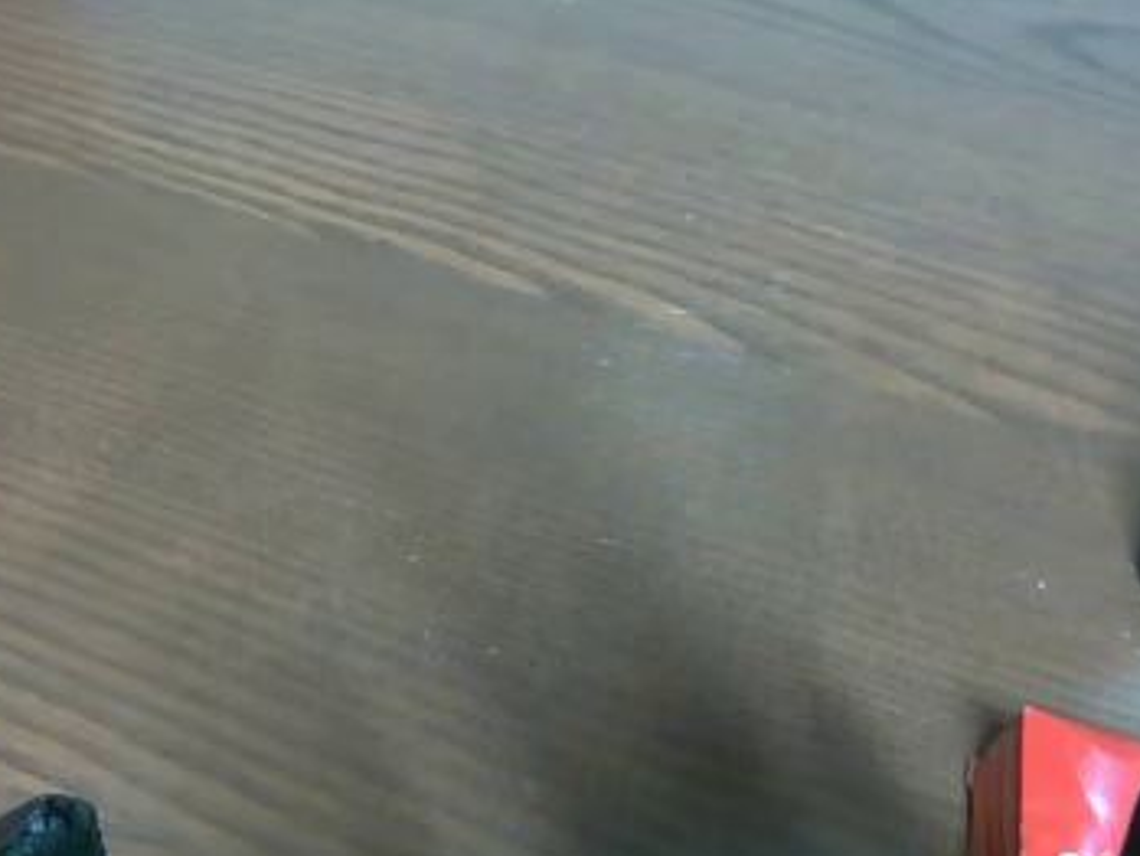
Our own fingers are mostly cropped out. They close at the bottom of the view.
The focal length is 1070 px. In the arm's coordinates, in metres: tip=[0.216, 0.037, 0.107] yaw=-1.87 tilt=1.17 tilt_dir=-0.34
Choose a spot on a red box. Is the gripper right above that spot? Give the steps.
Red box: pixel (1056, 782)
Where the gripper would land: below the picture
Offset right in the picture ≈ 0.101 m
Offset up in the picture ≈ 0.052 m
Picture right, in the arm's axes = (cos(yaw), sin(yaw)) = (cos(-1.87), sin(-1.87)) = (-0.295, -0.956)
Picture up, in the arm's axes = (-sin(yaw), cos(yaw)) = (0.956, -0.295)
Move = offset right × picture right + offset up × picture up = 0.101 × (-0.295, -0.956) + 0.052 × (0.956, -0.295) = (0.020, -0.112) m
Goal = tip + move = (0.216, 0.037) + (0.020, -0.112) = (0.236, -0.075) m
Length of the move = √(0.020² + (-0.112)²) = 0.114 m
Lined up (within 0.02 m)? 0.114 ≥ 0.02, so no
